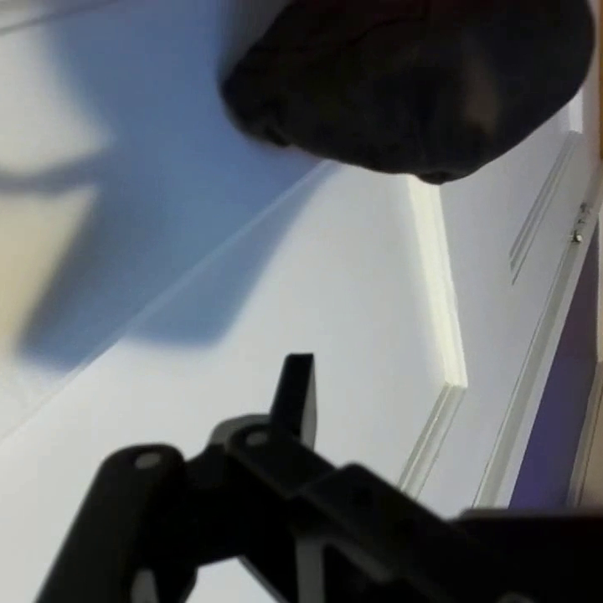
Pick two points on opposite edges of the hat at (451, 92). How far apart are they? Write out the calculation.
Real size ~ 15.0 cm
Opposite edges: (221, 92), (577, 92)
Apparent size = 577 - 221 = 356 px
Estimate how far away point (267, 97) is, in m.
0.252
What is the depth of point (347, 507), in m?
0.089
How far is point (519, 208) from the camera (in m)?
0.739
